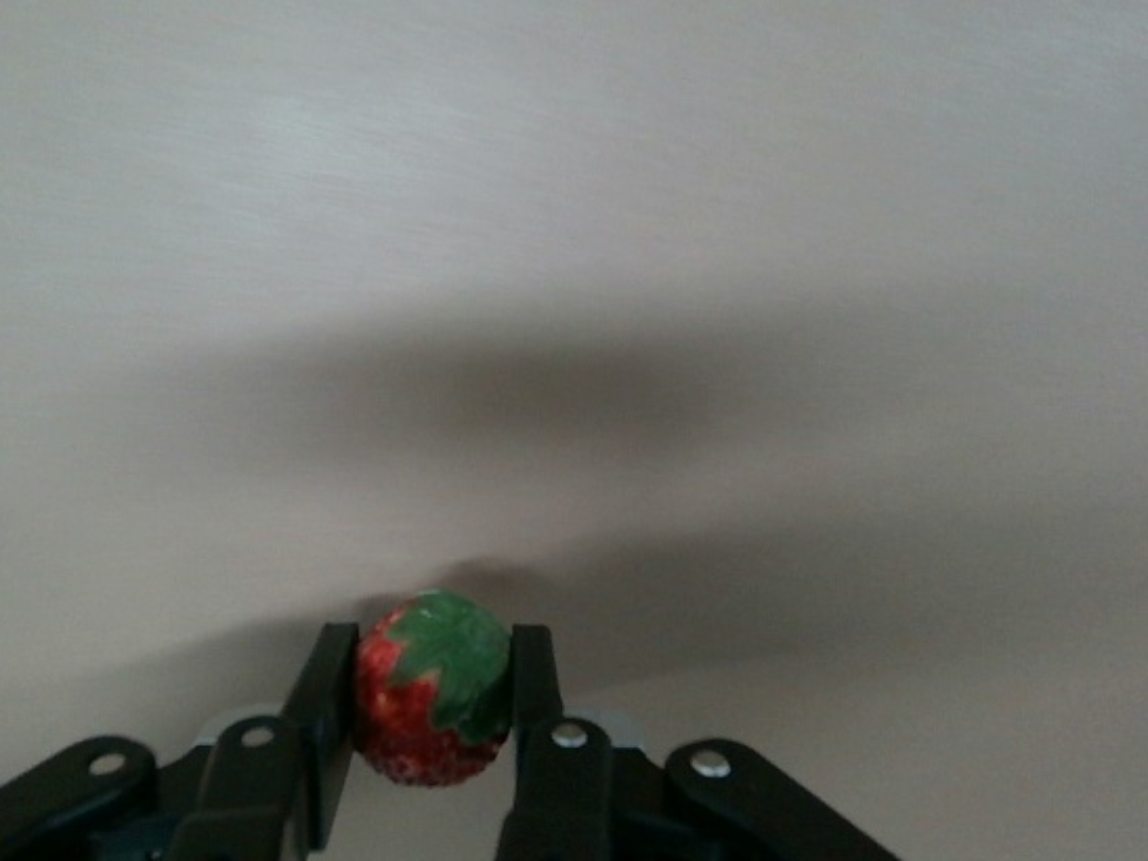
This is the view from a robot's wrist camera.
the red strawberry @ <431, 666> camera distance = 13 cm
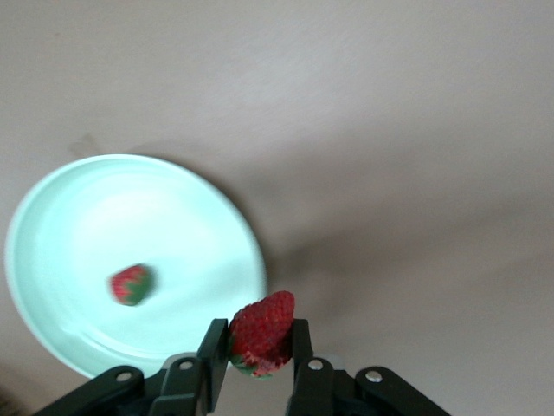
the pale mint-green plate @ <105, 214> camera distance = 26 cm
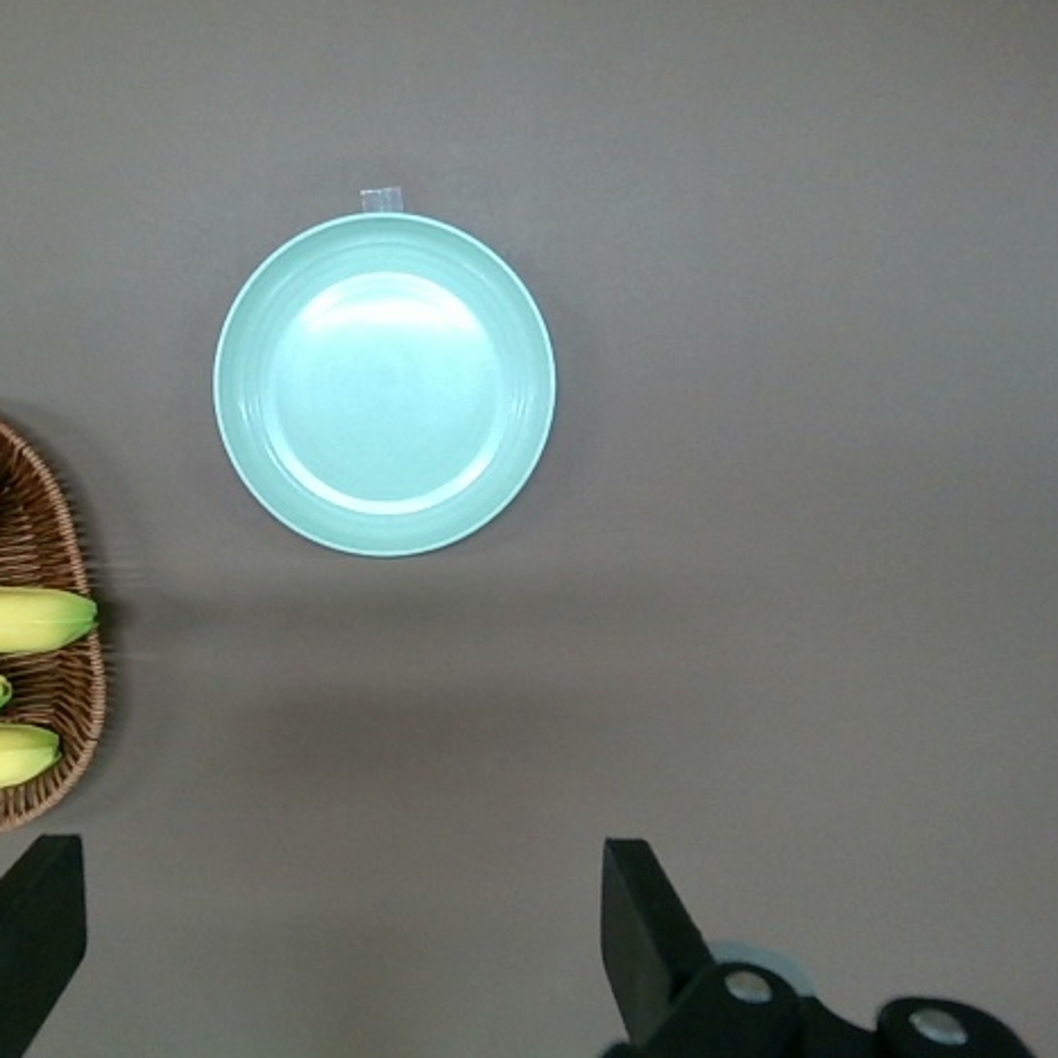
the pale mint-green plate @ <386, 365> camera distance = 52 cm
